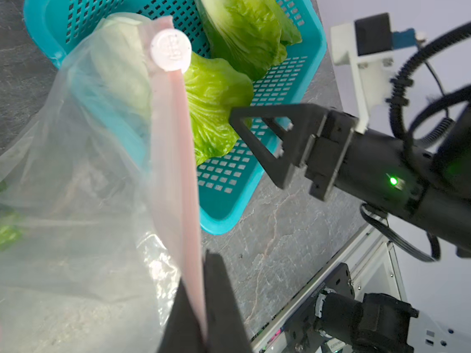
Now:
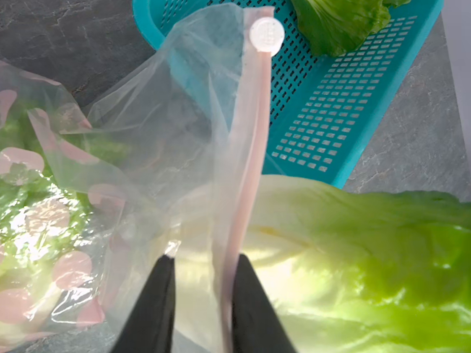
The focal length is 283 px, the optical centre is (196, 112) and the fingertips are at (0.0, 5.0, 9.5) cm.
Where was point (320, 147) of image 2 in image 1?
[227, 169]
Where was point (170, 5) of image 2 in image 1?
[76, 19]
